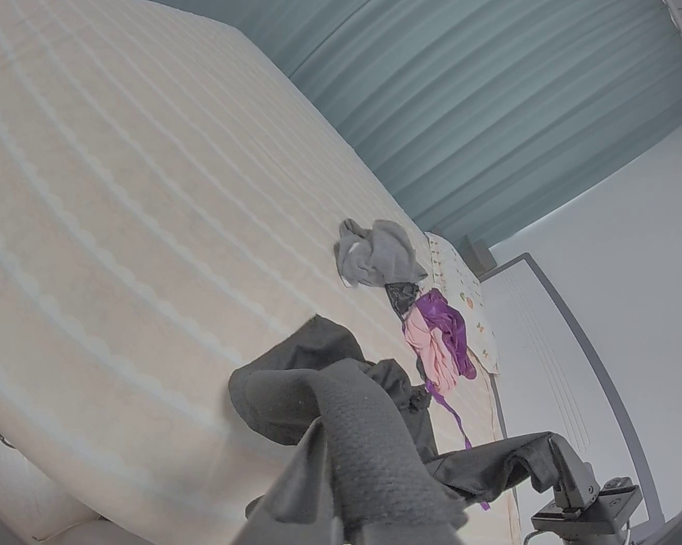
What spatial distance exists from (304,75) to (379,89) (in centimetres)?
45.1

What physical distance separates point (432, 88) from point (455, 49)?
10.41 inches

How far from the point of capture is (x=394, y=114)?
142.5cm

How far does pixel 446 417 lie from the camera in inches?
22.85

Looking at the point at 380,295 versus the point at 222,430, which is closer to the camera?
the point at 222,430

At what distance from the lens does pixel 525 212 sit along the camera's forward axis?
61.54 inches

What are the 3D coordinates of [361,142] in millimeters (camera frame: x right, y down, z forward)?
(120, -800, 1552)

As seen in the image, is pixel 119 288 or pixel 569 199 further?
pixel 569 199

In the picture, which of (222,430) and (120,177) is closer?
(222,430)

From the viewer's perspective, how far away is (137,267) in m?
0.24

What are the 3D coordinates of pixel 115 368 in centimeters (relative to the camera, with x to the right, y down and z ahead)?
(-19.8, 8.2, 18.4)

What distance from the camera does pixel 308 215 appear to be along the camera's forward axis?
57.8cm

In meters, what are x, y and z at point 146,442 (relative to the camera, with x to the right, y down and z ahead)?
(-0.166, 0.142, 0.171)

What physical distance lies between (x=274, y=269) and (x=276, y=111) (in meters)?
0.63

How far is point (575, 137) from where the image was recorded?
1.22 meters

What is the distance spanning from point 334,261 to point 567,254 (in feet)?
4.53

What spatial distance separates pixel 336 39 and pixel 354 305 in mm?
1565

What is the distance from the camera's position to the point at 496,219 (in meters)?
1.65

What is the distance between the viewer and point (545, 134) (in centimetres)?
126.6

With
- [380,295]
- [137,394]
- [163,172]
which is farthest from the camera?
[380,295]

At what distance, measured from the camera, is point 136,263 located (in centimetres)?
24.6

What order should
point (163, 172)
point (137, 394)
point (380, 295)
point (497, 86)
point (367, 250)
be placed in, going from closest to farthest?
point (137, 394), point (163, 172), point (367, 250), point (380, 295), point (497, 86)

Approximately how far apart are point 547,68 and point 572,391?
167.9 centimetres
